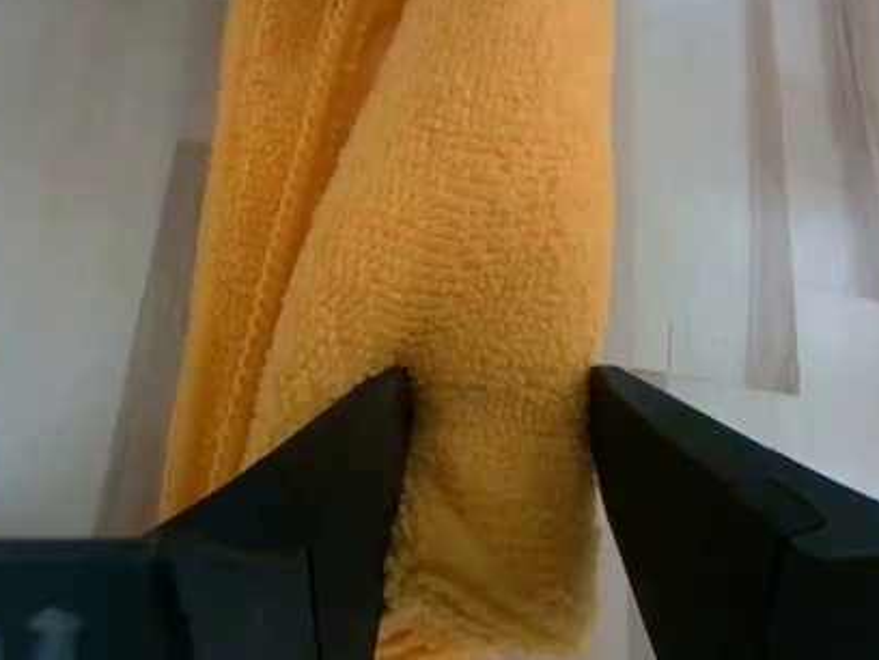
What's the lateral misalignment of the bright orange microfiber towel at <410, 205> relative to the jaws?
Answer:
1.2 cm to the left.
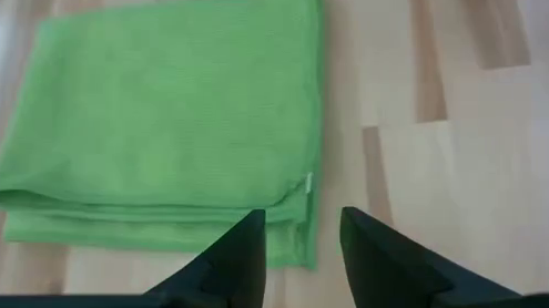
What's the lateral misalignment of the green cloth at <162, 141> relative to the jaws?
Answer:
7.6 cm to the left.
